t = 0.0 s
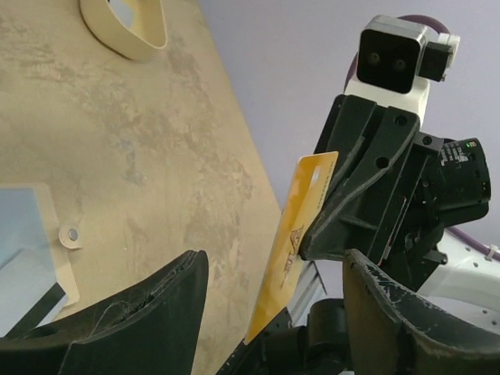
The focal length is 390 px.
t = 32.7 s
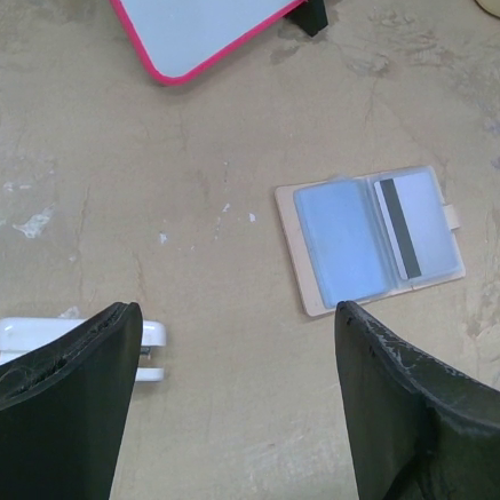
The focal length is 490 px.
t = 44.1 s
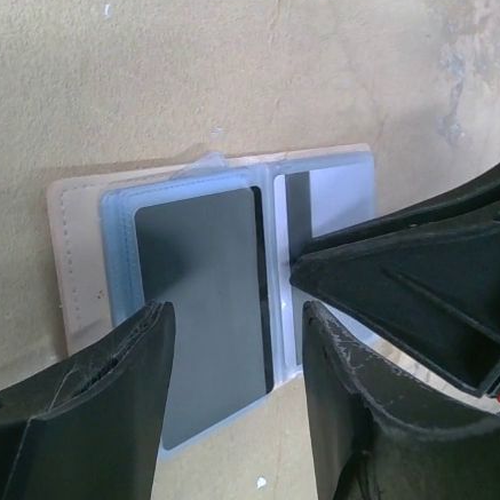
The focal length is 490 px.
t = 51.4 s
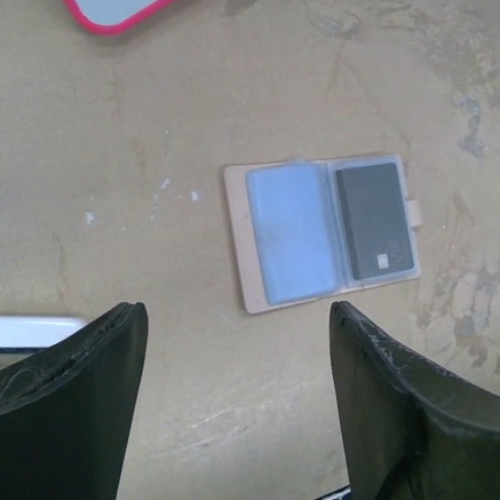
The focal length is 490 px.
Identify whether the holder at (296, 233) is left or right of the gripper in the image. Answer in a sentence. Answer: To bring the tool in line with the holder at (296, 233), nudge it right.
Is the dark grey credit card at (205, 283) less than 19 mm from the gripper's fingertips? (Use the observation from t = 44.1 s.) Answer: nope
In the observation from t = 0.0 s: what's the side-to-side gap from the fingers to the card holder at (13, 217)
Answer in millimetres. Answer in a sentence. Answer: Centering the tool tip on the card holder at (13, 217) calls for a sideways translation of 207 mm left.
